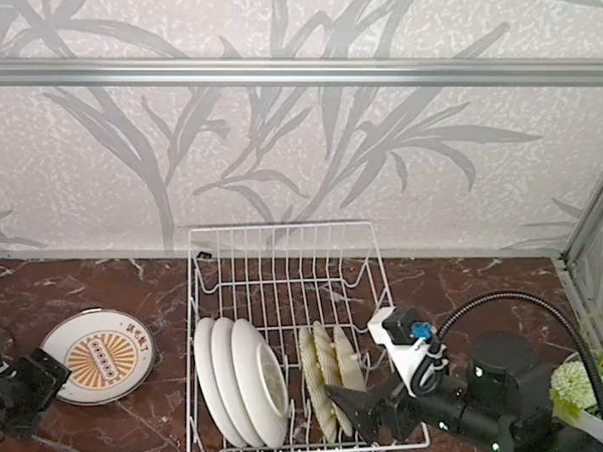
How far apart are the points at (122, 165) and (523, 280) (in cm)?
78.1
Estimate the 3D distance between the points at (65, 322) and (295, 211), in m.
0.475
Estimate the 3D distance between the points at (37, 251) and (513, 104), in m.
0.922
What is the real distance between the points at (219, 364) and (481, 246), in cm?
68.9
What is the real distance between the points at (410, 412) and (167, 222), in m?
0.704
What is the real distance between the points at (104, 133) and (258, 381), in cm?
51.1
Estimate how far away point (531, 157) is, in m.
1.117
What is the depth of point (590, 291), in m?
1.235
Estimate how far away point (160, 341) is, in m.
1.111
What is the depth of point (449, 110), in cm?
104.9
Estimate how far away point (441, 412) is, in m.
0.646
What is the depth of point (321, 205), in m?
1.192
